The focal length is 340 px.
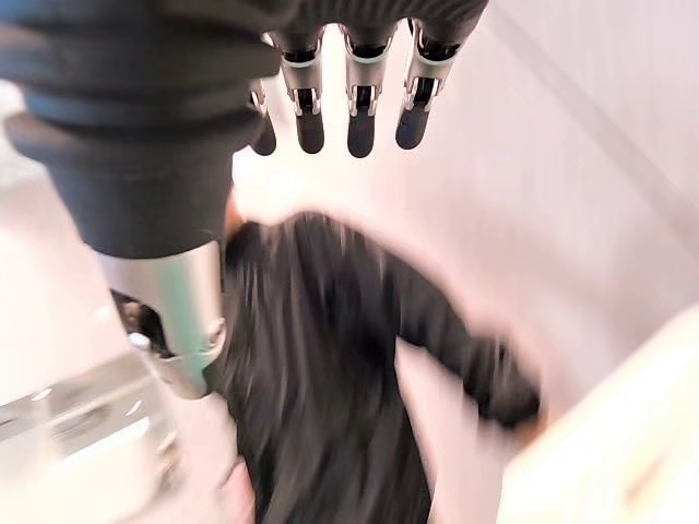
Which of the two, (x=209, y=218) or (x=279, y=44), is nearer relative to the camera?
(x=209, y=218)

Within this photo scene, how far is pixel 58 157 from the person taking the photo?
0.04m

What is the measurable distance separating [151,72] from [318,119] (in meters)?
0.16

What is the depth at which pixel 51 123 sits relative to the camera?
4.3 centimetres

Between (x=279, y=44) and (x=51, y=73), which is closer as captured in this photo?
(x=51, y=73)

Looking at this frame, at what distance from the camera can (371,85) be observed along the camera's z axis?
0.509 feet

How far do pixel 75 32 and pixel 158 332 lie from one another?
50mm

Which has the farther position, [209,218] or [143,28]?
[209,218]

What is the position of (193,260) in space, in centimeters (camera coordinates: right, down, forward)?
(-2.5, -0.4, 6.1)

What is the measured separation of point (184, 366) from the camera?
0.08m

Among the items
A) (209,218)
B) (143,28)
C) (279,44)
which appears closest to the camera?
(143,28)

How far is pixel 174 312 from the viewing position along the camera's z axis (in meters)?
0.07

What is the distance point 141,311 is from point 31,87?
38 mm

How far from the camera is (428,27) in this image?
7.7 centimetres

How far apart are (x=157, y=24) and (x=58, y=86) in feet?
0.04

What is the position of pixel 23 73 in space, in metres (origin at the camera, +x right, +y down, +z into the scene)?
(-0.035, -0.023, 0.038)

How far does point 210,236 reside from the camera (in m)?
0.06

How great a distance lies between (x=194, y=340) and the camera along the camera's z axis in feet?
0.24

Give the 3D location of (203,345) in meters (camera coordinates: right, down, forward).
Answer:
(-0.029, 0.014, 0.076)

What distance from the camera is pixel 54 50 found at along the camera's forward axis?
36 mm

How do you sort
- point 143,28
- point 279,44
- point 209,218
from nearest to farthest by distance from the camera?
1. point 143,28
2. point 209,218
3. point 279,44

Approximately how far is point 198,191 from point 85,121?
1.6cm
